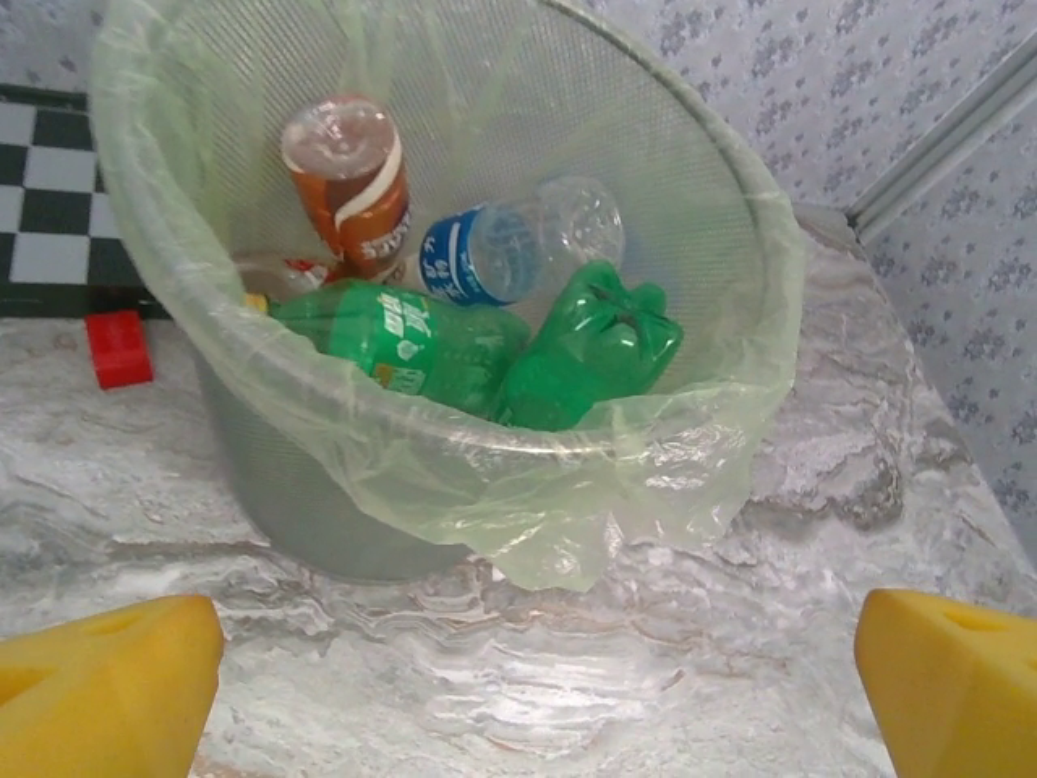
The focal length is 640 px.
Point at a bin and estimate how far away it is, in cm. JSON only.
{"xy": [509, 93], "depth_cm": 35.6}
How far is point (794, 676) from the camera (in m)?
0.500
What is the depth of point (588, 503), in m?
0.209
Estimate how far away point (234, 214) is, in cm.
32.9
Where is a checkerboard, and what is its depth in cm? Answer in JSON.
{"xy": [67, 268], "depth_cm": 41.3}
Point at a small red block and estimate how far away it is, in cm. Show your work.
Position in the image: (120, 357)
Endpoints: (112, 314), (126, 384)
Size in the image = sqrt((126 - 112)^2 + (384 - 314)^2) = 71 px
Actual size: about 4.9 cm
Depth = focal length * actual size / size in the image = 640 * 4.9 / 71 = 44.2 cm
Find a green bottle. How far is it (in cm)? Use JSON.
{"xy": [433, 349], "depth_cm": 31.3}
